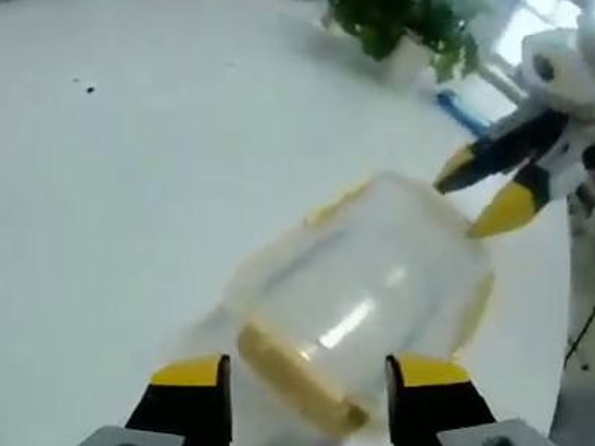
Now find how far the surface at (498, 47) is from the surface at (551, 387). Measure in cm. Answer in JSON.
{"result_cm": 492.9}
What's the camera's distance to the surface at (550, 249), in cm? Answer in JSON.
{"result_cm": 43.0}
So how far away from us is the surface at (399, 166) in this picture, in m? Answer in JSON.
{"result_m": 0.401}
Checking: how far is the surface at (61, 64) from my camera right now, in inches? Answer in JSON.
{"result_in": 12.0}
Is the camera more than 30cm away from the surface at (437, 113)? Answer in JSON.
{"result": true}
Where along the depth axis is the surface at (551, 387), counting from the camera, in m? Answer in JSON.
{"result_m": 0.236}
